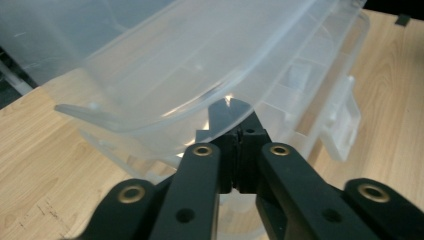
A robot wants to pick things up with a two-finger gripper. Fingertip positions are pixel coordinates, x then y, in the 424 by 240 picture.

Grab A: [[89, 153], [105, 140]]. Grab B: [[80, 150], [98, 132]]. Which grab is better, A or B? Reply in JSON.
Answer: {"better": "B", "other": "blocked"}

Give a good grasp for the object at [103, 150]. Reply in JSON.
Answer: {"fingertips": [[89, 154], [102, 139]]}

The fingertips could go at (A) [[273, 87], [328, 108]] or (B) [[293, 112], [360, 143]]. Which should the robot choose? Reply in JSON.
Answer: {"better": "B", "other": "finger_hits_object"}

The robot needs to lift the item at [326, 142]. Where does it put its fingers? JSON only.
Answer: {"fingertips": [[306, 93], [364, 120]]}

